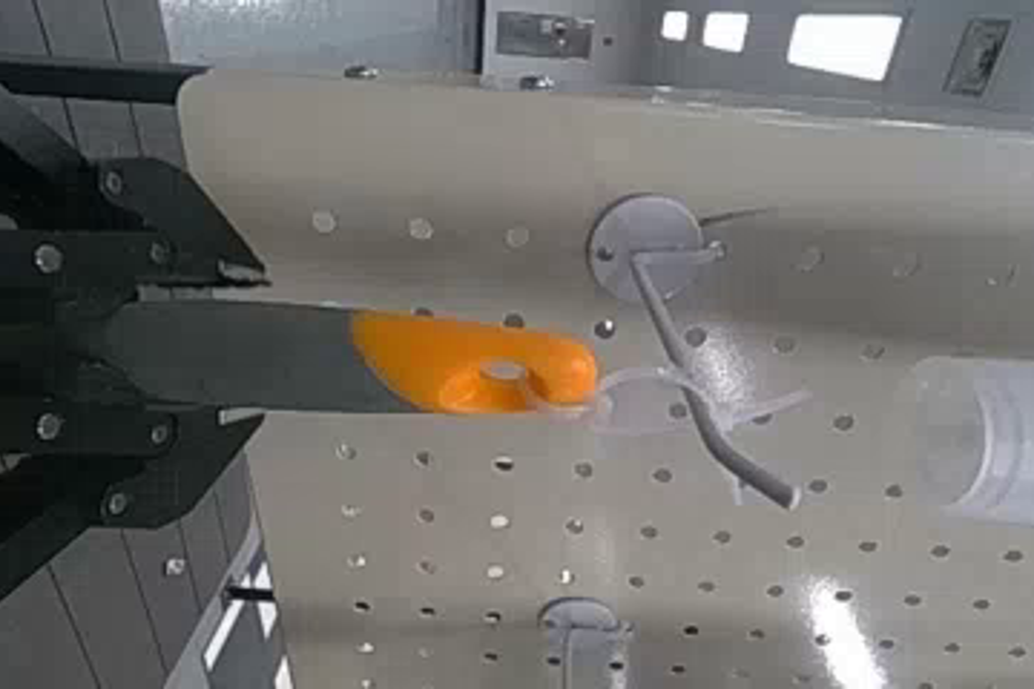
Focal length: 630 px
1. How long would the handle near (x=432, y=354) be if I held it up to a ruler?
4.0 cm
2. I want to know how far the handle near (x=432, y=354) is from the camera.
10.4 cm
